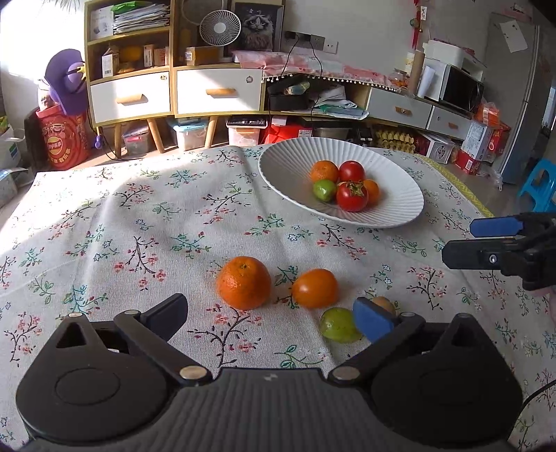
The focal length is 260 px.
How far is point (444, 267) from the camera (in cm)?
24.4
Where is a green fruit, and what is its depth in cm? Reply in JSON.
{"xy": [336, 327], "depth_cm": 17.5}
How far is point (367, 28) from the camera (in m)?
1.038
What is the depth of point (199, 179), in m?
0.328
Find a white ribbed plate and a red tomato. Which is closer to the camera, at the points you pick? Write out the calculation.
White ribbed plate: pixel (286, 163), depth ≈ 33.3 cm
Red tomato: pixel (352, 196), depth ≈ 26.7 cm
Compare the depths: 26.7 < 33.3
Closer: red tomato
